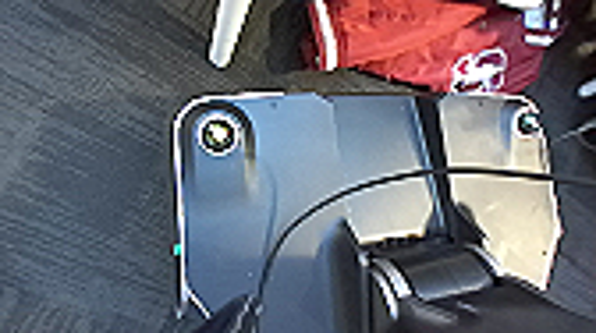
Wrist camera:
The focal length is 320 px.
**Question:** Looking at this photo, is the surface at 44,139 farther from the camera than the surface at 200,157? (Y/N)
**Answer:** Y.

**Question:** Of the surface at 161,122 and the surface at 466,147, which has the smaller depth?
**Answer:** The surface at 466,147.

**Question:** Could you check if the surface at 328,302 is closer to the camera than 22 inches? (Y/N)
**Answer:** Y.

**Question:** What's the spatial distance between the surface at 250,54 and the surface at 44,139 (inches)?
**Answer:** 18.4 inches.

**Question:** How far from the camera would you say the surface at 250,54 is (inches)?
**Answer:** 29.5 inches.

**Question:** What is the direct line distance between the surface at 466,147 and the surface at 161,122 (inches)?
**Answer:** 24.0 inches.

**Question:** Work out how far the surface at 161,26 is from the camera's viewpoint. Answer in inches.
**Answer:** 27.2 inches.

